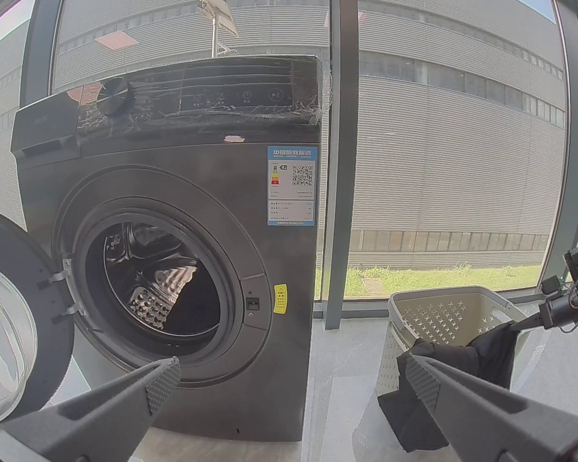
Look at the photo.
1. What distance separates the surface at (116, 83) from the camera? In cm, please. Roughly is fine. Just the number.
28
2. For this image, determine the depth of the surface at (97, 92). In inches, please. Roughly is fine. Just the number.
11
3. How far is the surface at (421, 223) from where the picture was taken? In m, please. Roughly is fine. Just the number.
1.00
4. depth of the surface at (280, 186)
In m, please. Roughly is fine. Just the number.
0.33
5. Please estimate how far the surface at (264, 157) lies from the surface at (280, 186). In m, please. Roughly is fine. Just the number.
0.04
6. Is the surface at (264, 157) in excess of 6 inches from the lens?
yes
